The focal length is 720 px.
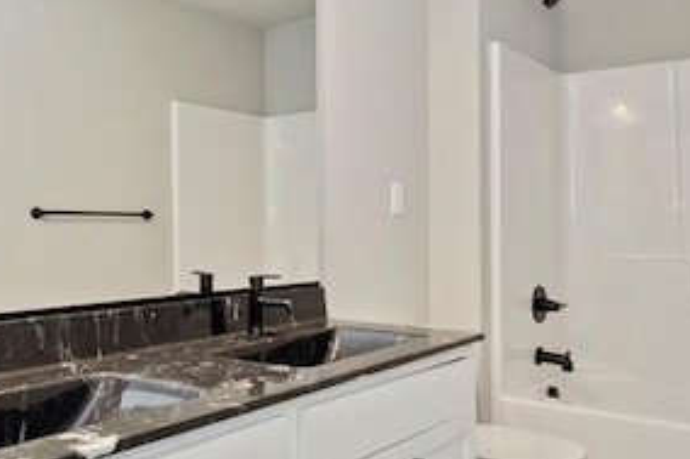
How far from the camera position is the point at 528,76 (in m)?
3.03

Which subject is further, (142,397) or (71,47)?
(71,47)

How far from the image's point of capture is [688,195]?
3.18 metres

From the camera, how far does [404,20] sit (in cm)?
267

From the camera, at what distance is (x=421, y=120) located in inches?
109

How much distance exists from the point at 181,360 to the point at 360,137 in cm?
111

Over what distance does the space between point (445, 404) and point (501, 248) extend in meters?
1.05

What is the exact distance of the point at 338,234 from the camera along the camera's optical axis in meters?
2.33

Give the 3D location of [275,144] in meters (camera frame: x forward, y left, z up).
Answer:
(2.15, 0.21, 0.26)

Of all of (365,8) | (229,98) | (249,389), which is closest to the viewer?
(249,389)

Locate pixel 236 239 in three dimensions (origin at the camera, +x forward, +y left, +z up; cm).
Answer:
(204, 31, -3)

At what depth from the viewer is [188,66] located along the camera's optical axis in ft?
6.28

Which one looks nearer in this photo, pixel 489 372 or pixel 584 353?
pixel 489 372

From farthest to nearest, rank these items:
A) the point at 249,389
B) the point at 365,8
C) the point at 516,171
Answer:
1. the point at 516,171
2. the point at 365,8
3. the point at 249,389

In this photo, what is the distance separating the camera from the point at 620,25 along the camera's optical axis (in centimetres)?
335

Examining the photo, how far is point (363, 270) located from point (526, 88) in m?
1.15

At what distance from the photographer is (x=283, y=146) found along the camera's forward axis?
2164 mm

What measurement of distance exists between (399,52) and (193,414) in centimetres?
183

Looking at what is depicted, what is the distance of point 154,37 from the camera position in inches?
71.8

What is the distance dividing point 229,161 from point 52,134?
1.80ft

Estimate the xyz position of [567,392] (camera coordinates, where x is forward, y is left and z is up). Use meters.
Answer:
(3.13, -0.96, -0.70)

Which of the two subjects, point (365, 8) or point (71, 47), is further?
point (365, 8)

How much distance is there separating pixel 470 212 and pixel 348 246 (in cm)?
59
